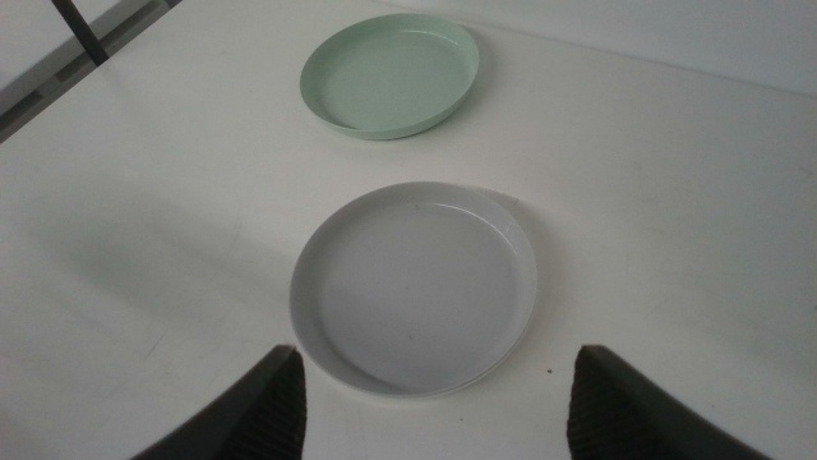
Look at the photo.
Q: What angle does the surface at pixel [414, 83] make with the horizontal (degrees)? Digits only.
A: 1
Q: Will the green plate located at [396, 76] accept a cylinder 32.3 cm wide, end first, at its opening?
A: no
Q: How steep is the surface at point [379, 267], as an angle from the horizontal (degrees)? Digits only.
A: 2
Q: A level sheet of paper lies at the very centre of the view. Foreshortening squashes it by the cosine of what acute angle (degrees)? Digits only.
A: 39
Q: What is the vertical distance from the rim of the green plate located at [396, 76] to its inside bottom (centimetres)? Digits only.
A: 2.0
